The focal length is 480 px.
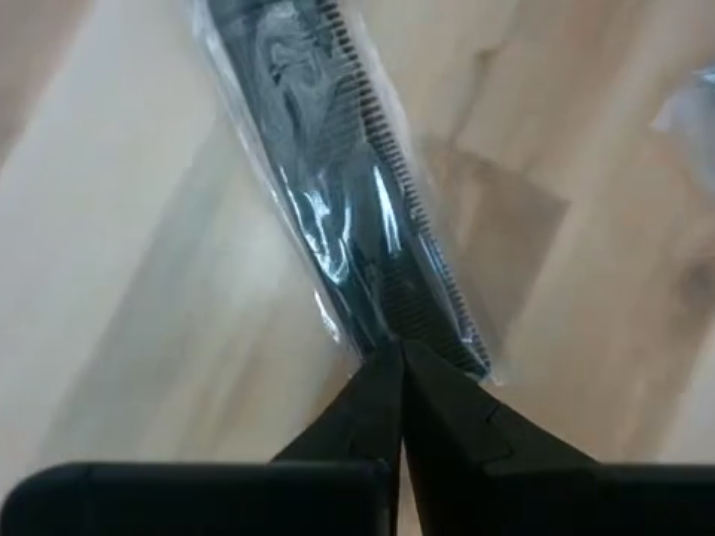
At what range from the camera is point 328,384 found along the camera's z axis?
110 mm

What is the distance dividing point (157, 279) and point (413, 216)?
0.061 m

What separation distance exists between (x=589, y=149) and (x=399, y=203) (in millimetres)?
45

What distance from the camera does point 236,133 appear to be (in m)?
0.113

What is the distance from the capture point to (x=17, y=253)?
0.114 metres

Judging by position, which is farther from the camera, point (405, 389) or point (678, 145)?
point (678, 145)

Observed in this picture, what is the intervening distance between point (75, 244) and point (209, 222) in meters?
0.032

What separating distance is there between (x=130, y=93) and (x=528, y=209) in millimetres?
97

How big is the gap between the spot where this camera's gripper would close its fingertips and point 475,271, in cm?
2.5

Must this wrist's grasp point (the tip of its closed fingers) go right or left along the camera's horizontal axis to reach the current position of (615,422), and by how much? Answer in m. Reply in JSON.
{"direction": "right", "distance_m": 0.047}

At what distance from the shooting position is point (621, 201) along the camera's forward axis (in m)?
0.110

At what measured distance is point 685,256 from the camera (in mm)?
108

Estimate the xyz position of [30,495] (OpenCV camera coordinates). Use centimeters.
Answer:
(-2.3, 1.6, 3.4)

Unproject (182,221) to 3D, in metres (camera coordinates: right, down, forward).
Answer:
(-0.041, -0.011, 0.113)

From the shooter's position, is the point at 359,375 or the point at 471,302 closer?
the point at 359,375

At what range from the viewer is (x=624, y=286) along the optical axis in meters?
0.109

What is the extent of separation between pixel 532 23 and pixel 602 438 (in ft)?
0.318

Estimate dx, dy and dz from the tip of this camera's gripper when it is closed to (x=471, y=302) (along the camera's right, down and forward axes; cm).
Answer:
(1.5, -1.2, 0.0)

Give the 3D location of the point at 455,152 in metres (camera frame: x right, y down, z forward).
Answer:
(0.022, -0.027, 0.111)

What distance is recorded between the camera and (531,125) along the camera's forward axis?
111 mm

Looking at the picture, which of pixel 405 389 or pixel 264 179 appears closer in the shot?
pixel 405 389

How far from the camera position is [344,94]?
11.2cm

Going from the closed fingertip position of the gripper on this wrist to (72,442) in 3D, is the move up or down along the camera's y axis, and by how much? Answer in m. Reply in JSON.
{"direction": "down", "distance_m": 0.020}

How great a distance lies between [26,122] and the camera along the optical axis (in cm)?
11.5
